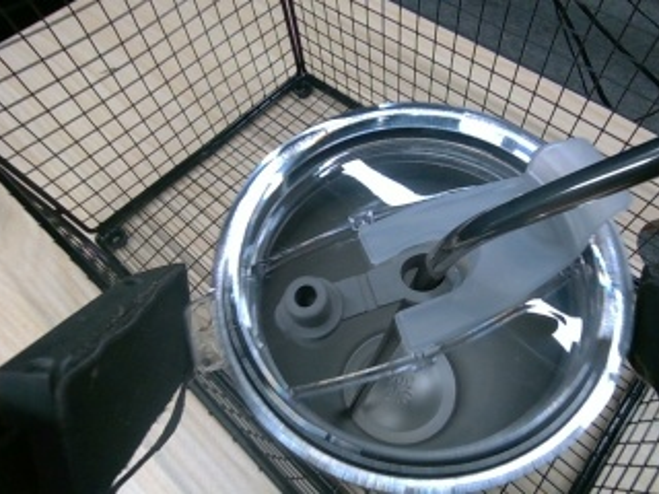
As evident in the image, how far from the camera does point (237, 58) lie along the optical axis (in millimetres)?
392

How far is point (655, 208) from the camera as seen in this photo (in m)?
0.281

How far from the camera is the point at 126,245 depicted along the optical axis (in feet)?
1.015

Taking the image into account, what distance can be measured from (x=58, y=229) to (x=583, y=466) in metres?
0.272

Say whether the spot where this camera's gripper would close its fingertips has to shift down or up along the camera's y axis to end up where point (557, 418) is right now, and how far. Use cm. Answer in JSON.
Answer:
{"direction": "down", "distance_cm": 2.5}

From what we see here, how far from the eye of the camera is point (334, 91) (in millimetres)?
354

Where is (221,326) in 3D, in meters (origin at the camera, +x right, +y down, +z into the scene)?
(-0.020, 0.015, 0.088)

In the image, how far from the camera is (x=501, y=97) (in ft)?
1.100

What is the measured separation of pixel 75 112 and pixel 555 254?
15.95 inches

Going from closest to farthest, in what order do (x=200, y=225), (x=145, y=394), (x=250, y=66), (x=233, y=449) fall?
(x=145, y=394) < (x=233, y=449) < (x=200, y=225) < (x=250, y=66)

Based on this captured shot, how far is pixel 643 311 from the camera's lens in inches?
3.00

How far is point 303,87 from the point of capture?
0.363m

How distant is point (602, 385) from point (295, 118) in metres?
0.309

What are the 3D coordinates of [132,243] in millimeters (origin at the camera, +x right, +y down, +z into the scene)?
(-130, -2, 310)

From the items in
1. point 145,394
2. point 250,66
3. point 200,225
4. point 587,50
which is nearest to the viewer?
point 145,394

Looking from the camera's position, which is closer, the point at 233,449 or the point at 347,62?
the point at 233,449

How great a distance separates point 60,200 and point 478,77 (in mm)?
331

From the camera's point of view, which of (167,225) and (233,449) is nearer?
(233,449)

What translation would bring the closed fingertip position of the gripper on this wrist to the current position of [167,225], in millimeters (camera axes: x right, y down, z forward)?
(-128, -21, 204)

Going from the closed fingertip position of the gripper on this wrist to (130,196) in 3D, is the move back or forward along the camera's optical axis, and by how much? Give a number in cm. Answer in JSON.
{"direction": "forward", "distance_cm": 22.2}

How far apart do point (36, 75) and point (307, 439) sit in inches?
17.81

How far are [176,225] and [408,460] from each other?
265mm

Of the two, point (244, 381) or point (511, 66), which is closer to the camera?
point (244, 381)

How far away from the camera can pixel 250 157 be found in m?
0.335

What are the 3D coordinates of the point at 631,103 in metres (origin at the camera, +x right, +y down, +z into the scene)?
(0.766, -0.364, 1.065)

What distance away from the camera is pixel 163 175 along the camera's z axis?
33.2 cm

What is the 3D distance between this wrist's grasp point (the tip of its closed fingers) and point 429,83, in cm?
28.6
